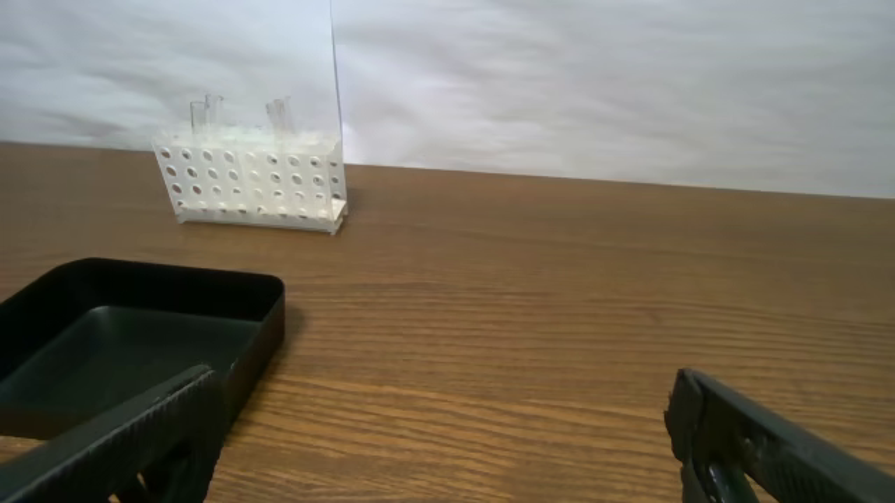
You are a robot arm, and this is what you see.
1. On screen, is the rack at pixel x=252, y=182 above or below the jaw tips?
Above.
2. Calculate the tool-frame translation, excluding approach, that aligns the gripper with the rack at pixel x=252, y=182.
19.9 centimeters to the left, then 7.7 centimeters down.
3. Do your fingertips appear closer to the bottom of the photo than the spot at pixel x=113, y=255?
Yes.
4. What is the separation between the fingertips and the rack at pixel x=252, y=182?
Approximately 41.6 centimeters.
